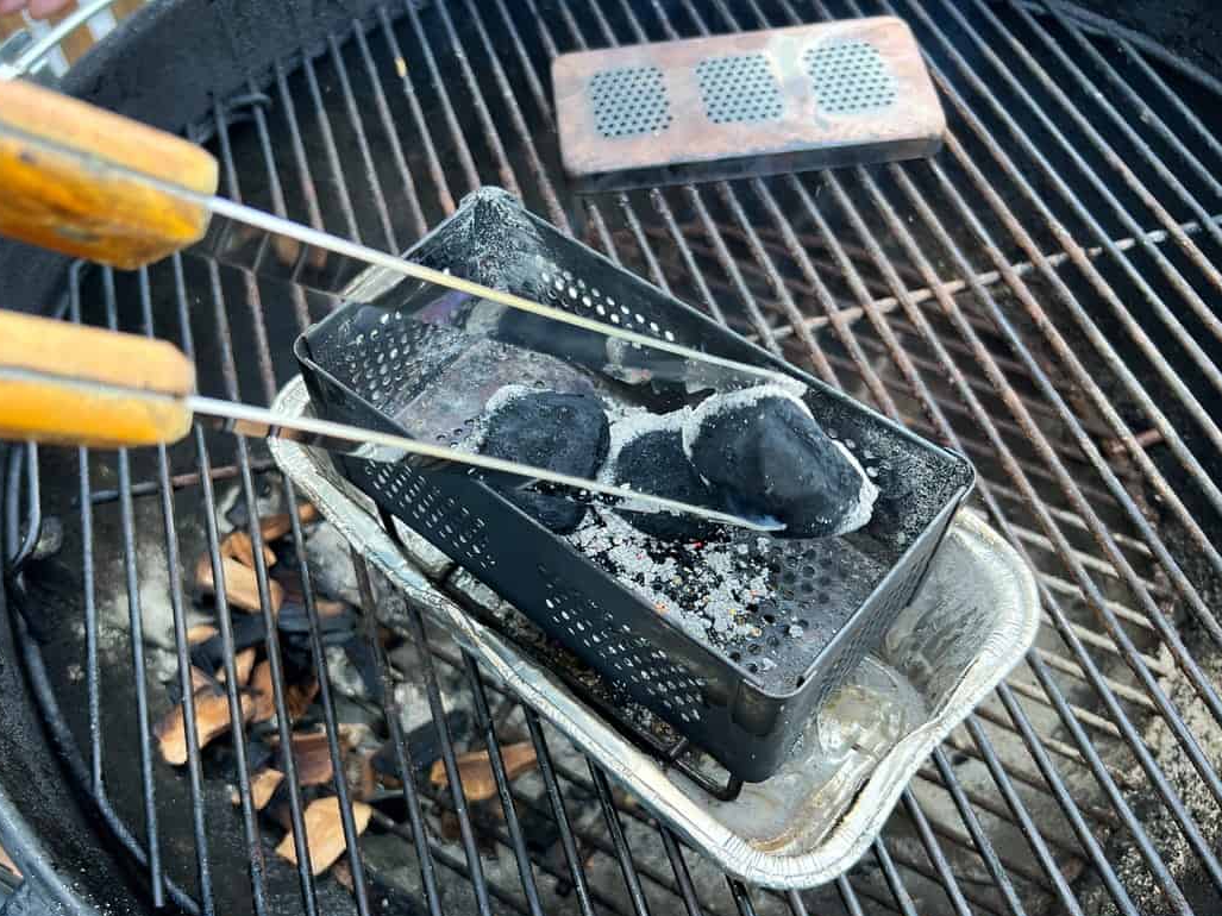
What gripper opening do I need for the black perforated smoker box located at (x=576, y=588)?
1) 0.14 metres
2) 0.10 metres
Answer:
2
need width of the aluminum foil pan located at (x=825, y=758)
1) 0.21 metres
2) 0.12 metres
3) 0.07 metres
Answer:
2
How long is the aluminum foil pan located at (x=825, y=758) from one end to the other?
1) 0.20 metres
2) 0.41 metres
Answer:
1
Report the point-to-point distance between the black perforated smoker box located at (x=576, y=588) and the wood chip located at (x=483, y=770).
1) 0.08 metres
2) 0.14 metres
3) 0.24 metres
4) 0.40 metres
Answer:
2
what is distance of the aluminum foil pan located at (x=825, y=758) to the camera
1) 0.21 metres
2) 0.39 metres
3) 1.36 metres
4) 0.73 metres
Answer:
2
